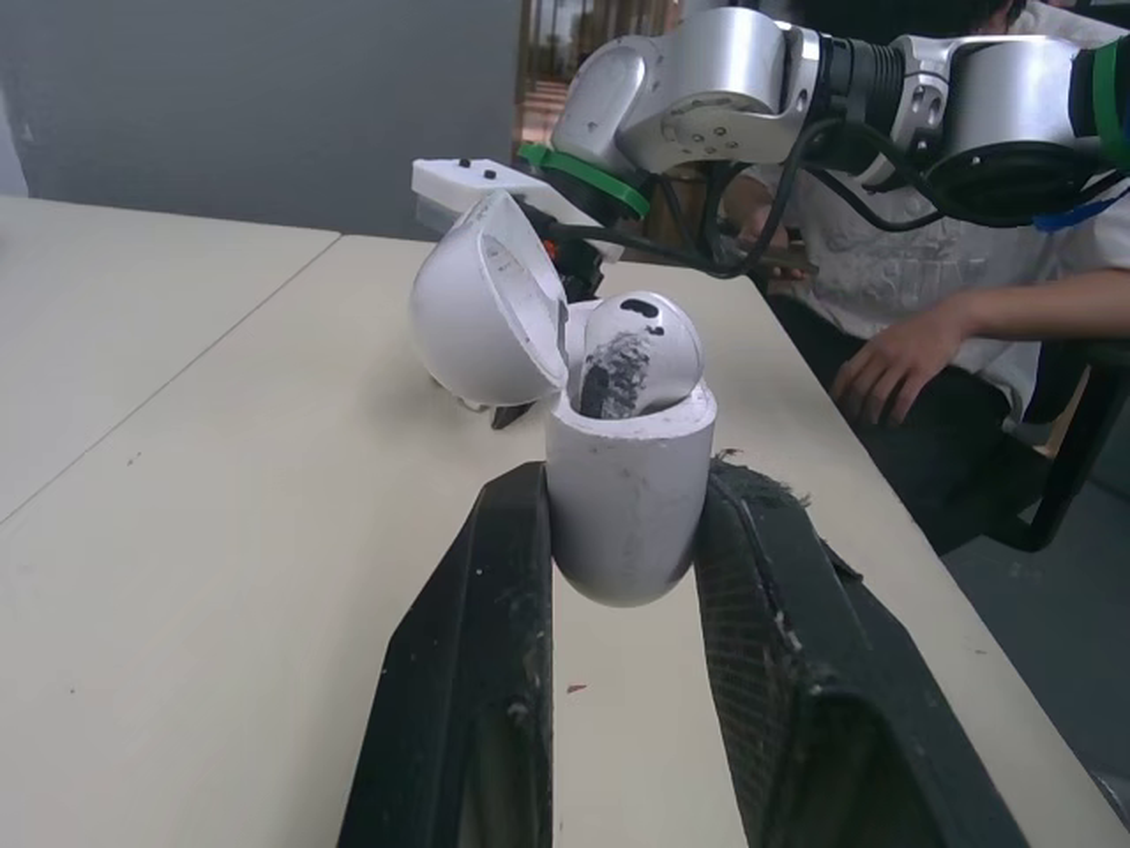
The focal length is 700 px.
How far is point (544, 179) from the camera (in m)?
0.34
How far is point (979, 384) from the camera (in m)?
0.93
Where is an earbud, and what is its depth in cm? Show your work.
Pixel: (645, 363)
Opposite edges: (636, 416), (651, 293)
Span in pixels = sqrt((651 - 636)^2 + (416 - 293)^2) = 124 px
True span: about 1.4 cm
Distance from the camera = focal length * true span / span in pixels = 700 * 1.4 / 124 = 7.9 cm
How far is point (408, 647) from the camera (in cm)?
6.5
